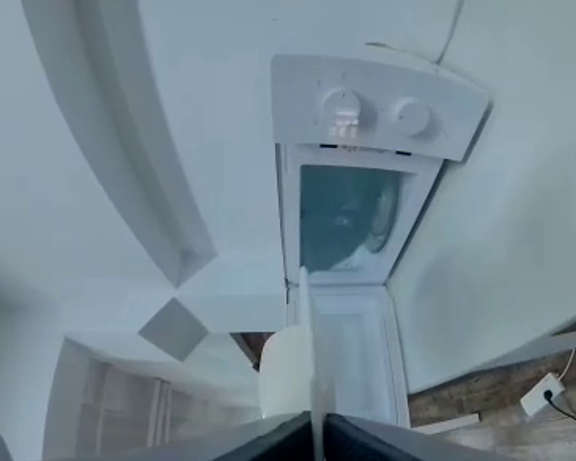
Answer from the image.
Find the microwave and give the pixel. column 354, row 214
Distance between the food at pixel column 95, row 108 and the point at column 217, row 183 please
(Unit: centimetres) not in view
